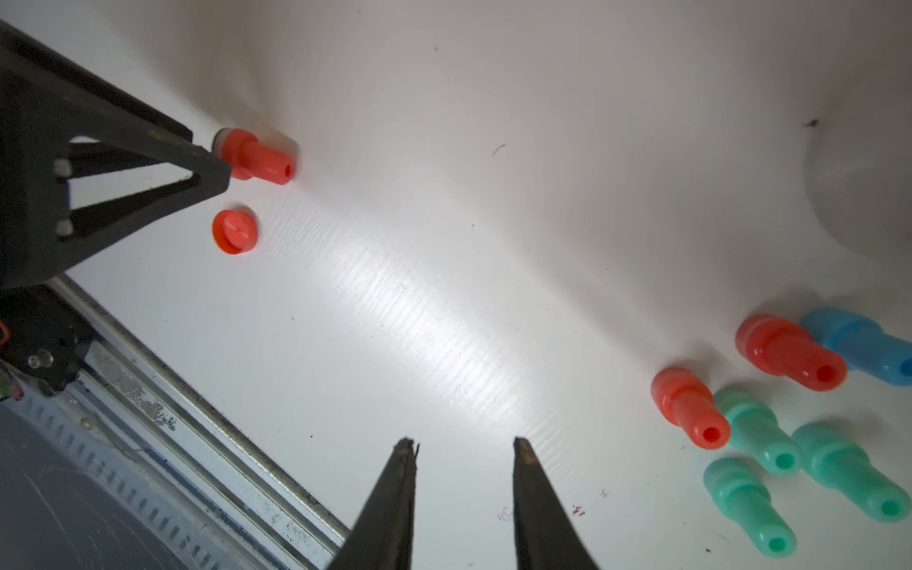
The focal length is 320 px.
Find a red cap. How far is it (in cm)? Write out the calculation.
Location: (774, 343)
Endpoints: (783, 375), (801, 327)
Size in pixels = √((801 - 783)² + (375 - 327)²) = 51 px
Real size ≈ 2.4 cm
Distance from the camera = focal length × real size / size in pixels = 320 × 2.4 / 51 = 15.1 cm
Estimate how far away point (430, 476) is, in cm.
21.9
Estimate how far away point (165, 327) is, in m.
0.23
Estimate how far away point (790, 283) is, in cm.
16.6
